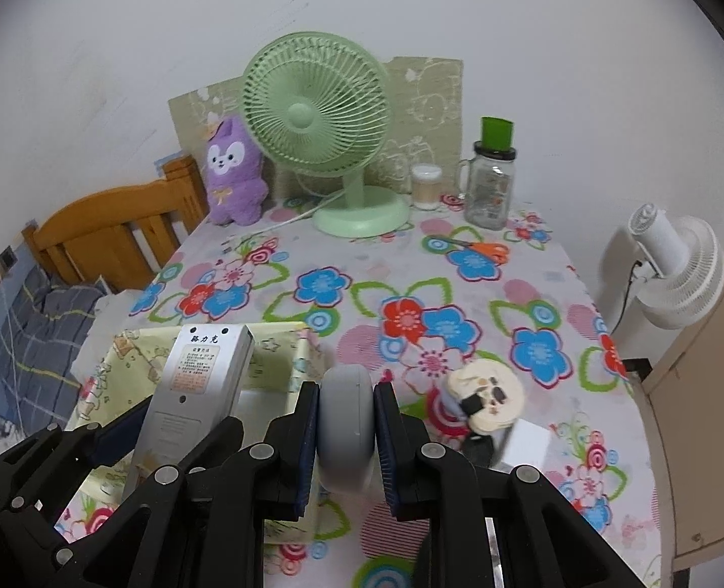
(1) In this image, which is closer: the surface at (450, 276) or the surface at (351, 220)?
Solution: the surface at (450, 276)
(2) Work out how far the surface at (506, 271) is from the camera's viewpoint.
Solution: approximately 41 centimetres
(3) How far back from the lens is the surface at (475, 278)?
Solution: approximately 40 centimetres
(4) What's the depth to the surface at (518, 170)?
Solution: approximately 56 centimetres
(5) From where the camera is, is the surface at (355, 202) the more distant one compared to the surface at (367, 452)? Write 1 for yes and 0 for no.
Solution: 1
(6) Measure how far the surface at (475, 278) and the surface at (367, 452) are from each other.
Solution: approximately 35 centimetres
